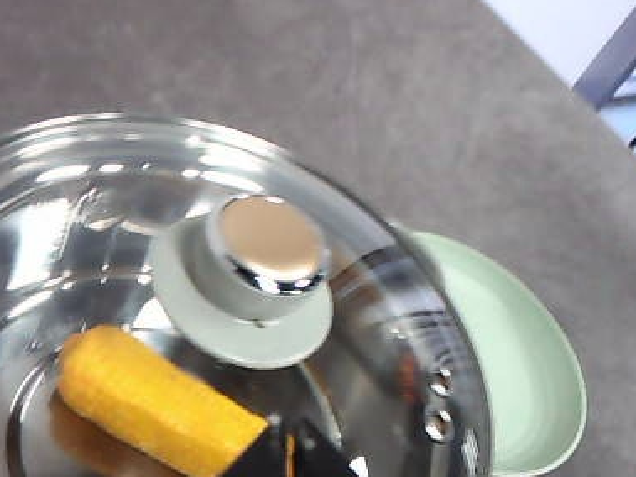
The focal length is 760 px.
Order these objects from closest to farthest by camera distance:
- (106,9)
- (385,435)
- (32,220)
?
(32,220) < (385,435) < (106,9)

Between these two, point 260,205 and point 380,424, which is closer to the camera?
point 260,205

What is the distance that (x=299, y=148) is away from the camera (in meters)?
0.643

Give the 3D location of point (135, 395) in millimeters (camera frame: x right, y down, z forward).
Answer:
(-79, 68, 325)

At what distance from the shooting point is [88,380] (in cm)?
32.5

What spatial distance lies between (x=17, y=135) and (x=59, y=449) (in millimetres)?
138

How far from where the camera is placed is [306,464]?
0.109m

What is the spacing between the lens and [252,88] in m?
0.674

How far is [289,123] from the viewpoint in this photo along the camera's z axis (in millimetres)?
662

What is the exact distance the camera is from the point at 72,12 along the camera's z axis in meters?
0.634

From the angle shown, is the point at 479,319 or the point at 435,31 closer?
the point at 479,319

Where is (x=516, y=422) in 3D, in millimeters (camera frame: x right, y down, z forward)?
(138, 128, 530)

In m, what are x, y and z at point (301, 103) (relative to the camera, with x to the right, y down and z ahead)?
(-0.015, -0.120, 0.690)

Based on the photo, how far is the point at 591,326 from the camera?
65.2cm

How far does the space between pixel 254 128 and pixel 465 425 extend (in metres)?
0.372

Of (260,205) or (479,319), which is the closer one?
(260,205)

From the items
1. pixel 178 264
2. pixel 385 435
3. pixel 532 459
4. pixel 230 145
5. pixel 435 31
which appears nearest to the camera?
pixel 178 264

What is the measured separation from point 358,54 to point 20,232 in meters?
0.537

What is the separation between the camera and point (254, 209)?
0.883 ft

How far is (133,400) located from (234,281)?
10.7 centimetres

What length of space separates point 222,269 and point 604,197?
65.6 cm

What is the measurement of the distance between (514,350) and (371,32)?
1.355 feet

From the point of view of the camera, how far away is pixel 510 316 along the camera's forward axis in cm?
59.9
